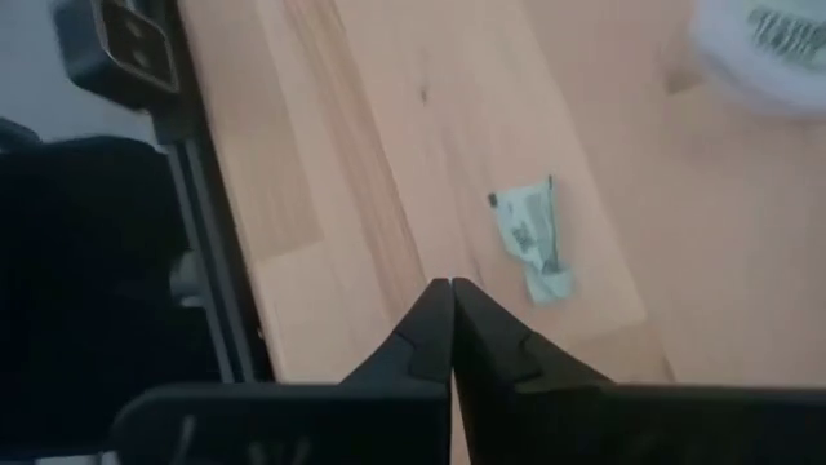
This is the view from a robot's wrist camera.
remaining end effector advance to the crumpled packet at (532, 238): 8.8 centimeters
